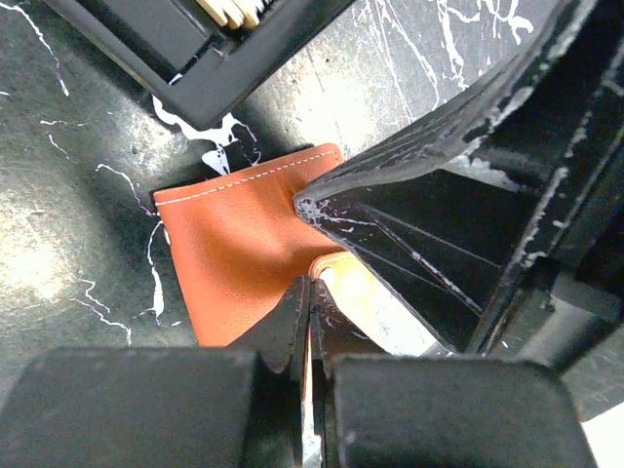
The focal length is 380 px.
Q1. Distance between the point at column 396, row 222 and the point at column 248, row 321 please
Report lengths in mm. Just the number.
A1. 73

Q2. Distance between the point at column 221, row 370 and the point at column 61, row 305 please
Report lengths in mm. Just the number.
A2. 126

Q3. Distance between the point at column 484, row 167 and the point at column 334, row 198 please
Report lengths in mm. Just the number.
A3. 60

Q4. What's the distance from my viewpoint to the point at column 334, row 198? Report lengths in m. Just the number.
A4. 0.124

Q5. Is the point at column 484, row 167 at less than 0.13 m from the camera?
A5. yes

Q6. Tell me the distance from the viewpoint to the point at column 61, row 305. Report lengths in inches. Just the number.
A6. 5.1

